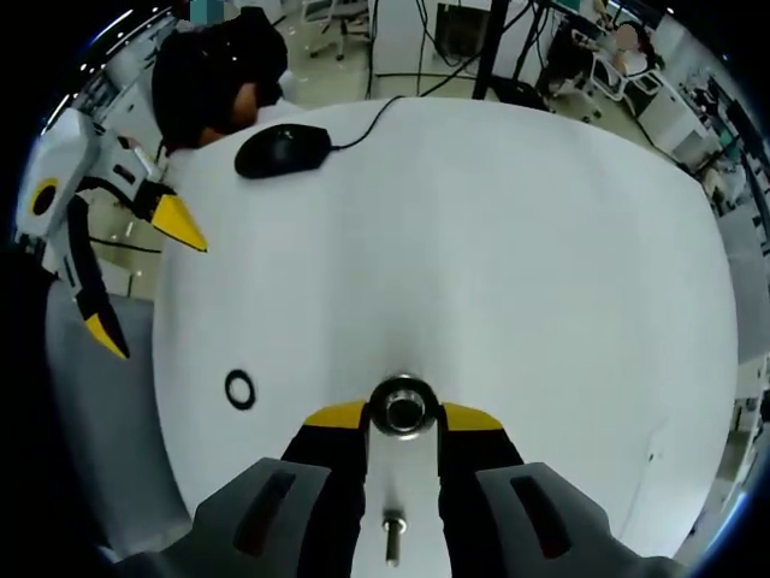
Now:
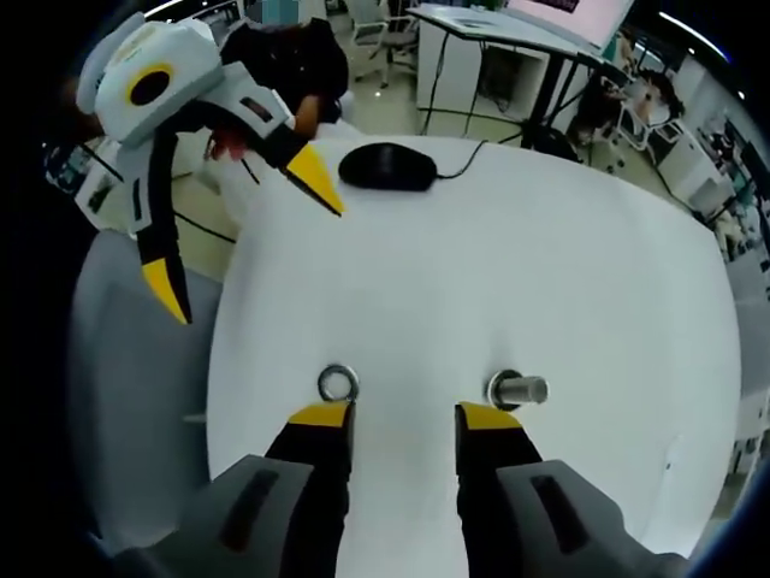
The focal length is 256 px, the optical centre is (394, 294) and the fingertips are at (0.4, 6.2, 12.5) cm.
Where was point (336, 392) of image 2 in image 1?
[241, 397]
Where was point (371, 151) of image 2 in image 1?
[261, 137]
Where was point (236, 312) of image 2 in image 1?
[168, 330]
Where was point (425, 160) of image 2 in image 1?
[320, 134]
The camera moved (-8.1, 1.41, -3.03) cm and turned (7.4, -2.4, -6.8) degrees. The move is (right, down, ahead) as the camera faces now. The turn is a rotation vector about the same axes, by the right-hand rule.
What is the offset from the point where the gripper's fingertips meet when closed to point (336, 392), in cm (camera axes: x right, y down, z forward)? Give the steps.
In image 1: (241, 397)
Lens distortion: too large to triangulate
Estimated depth ≈ 19.9 cm
Right of the camera ≈ -4.8 cm
Down from the camera ≈ 8.3 cm
Offset = (right, down, depth) - fingertips = (-4.8, 8.3, 19.9) - (0.4, 6.2, 12.5) = (-5.2, 2.1, 7.4) cm
Between the fingers? no
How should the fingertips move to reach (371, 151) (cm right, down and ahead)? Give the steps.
In image 1: (261, 137)
Lens distortion: too large to triangulate
Estimated depth ≈ 25.1 cm
Right of the camera ≈ -2.6 cm
Down from the camera ≈ -15.8 cm
Offset = (right, down, depth) - fingertips = (-2.6, -15.8, 25.1) - (0.4, 6.2, 12.5) = (-3.0, -22.0, 12.6) cm
Between the fingers? no
